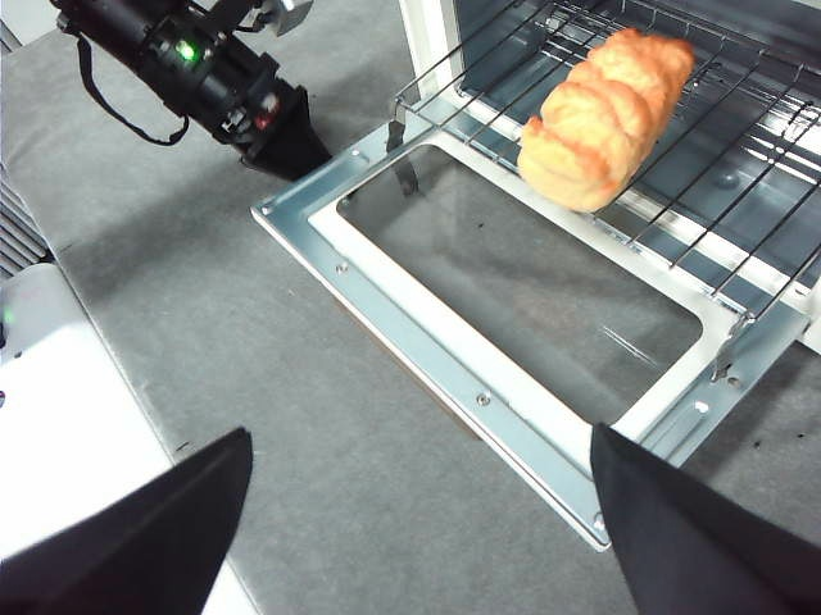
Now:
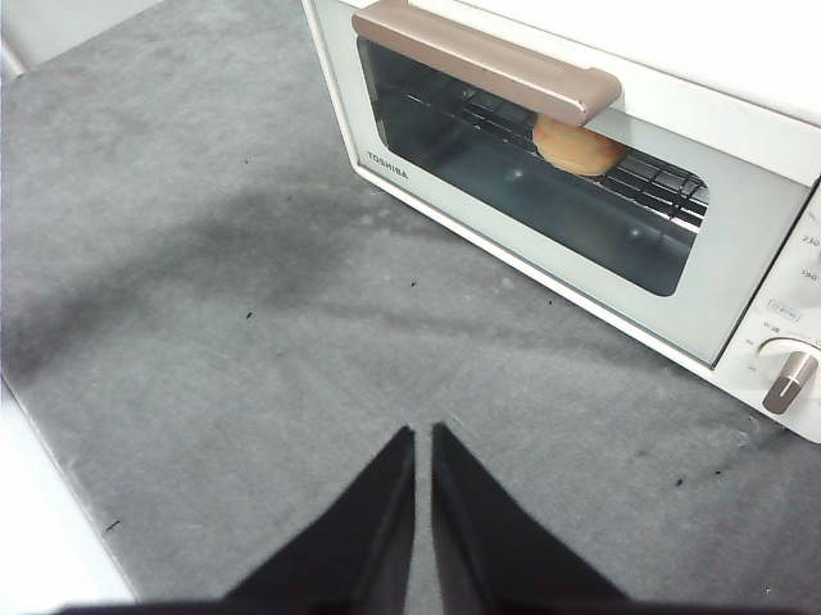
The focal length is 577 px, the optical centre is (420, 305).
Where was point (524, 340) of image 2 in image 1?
[596, 289]
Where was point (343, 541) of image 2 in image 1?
on the gripper
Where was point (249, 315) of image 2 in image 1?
hidden
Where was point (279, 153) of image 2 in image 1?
[347, 87]
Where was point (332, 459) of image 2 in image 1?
[394, 397]
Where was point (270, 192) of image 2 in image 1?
[337, 128]
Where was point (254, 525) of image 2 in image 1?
[316, 456]
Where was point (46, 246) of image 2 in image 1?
[120, 176]
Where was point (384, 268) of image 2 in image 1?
[451, 209]
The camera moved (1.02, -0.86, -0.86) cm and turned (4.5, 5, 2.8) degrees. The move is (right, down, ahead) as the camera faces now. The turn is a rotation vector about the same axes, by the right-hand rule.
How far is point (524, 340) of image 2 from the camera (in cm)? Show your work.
In image 1: (596, 289)
Lens distortion: small
With the camera's turn undone = (596, 289) rotated by (-4.5, -5, -2.8) degrees = (542, 327)
Shift in x = 542 − 524 = 18 px
Pixels from centre = 542 − 420 = 122 px
Depth = (focal length × move right − pixels from centre × move ahead) / shift = (577 × 1.02 − 122 × (-0.86)) / 18 = (588.54 − (-104.92)) / 18 = 693.46 / 18 = 38.5 cm
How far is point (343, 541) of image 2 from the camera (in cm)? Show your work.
In image 1: it moves with the camera, so can't triangulate
Estimated depth ≈ 7.8 cm
